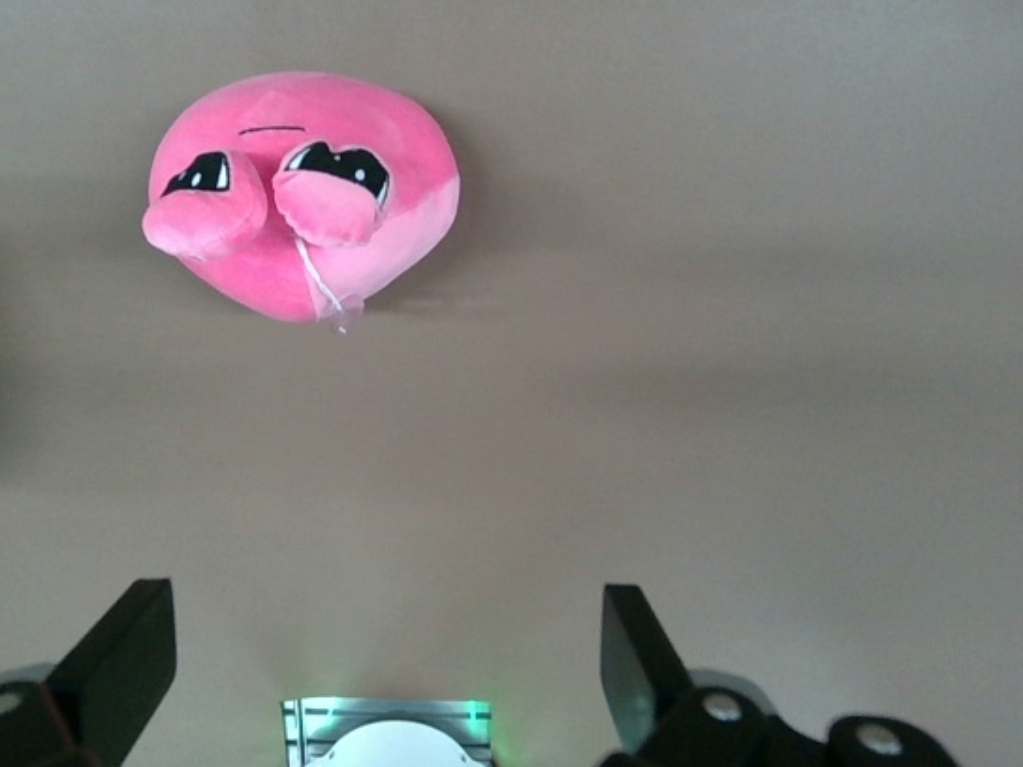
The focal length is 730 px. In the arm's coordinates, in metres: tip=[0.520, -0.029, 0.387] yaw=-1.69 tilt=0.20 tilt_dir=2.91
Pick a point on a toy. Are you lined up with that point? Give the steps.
Toy: pixel (299, 192)
Where the gripper would land: (434, 253)
Offset right in the image: about -0.056 m
Offset up in the image: about 0.068 m
Image right, in the arm's axes = (cos(yaw), sin(yaw)) = (cos(-1.69), sin(-1.69)) = (-0.119, -0.993)
Image up, in the arm's axes = (-sin(yaw), cos(yaw)) = (0.993, -0.119)
Move = offset right * image right + offset up * image up = -0.056 * (-0.119, -0.993) + 0.068 * (0.993, -0.119) = (0.074, 0.048) m
Goal = tip + move = (0.520, -0.029) + (0.074, 0.048) = (0.594, 0.019) m
Distance to move = sqrt(0.074^2 + 0.048^2) = 0.088 m
Lined up (within 0.02 m)? 0.088 >= 0.02, so no
